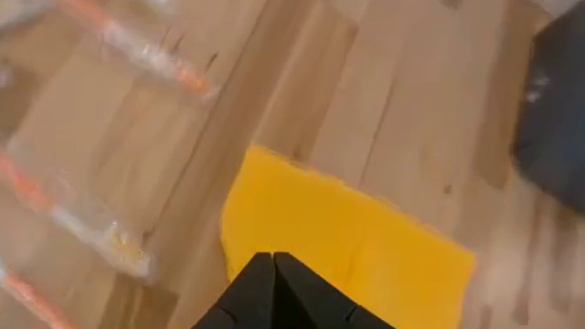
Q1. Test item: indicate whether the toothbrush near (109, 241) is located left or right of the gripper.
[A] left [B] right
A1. A

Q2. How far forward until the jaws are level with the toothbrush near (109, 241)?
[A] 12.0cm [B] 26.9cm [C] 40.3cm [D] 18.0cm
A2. A

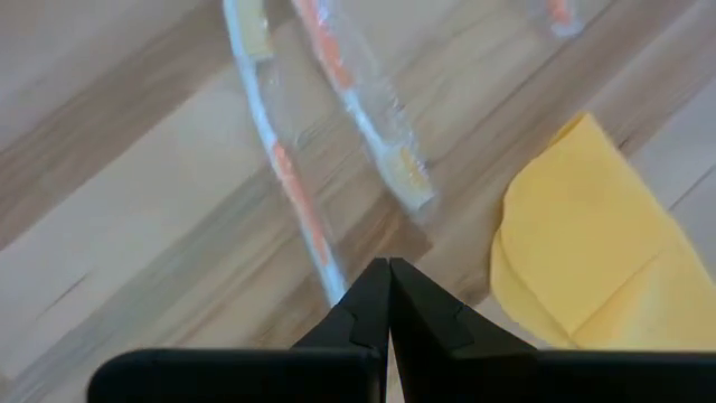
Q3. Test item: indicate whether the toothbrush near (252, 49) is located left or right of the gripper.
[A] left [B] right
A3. A

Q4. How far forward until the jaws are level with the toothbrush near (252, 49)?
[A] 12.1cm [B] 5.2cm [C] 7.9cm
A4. C

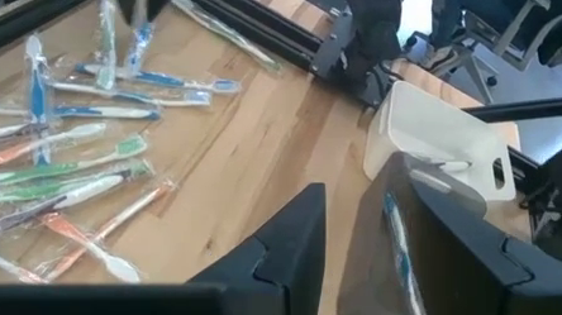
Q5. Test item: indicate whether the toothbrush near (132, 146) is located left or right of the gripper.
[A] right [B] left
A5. B

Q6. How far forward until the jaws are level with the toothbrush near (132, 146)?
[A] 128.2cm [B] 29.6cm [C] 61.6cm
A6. B

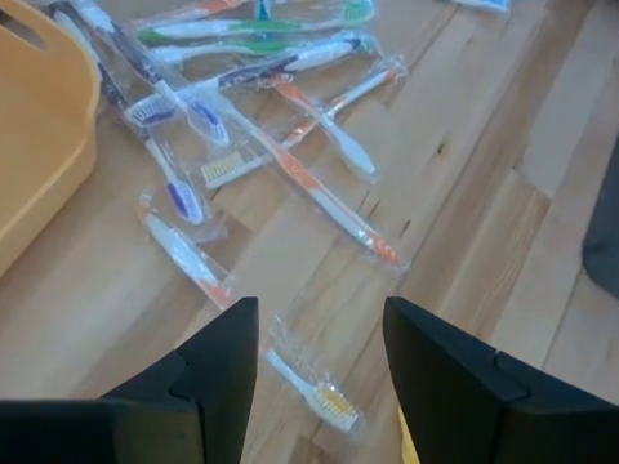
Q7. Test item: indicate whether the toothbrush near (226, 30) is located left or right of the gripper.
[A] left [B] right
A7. A

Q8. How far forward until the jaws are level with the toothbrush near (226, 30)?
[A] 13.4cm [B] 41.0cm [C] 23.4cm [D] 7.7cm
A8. C

